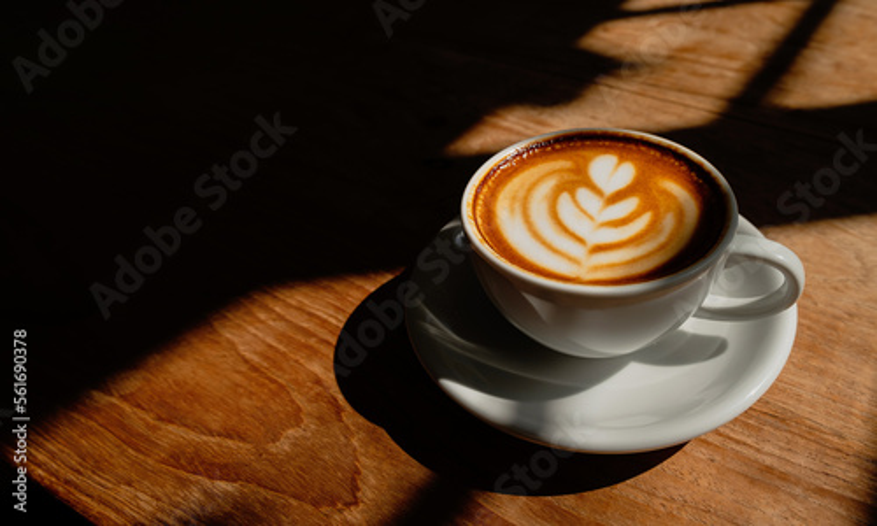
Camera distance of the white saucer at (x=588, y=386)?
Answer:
about 32.8 cm
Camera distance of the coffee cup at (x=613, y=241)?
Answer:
about 34.3 cm
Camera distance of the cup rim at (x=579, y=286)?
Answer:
about 30.8 cm
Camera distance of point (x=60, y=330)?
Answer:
about 37.6 cm
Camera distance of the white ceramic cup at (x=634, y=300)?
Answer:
about 30.8 cm
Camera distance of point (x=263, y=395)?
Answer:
about 34.8 cm
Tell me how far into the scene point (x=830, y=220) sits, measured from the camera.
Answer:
about 40.5 cm
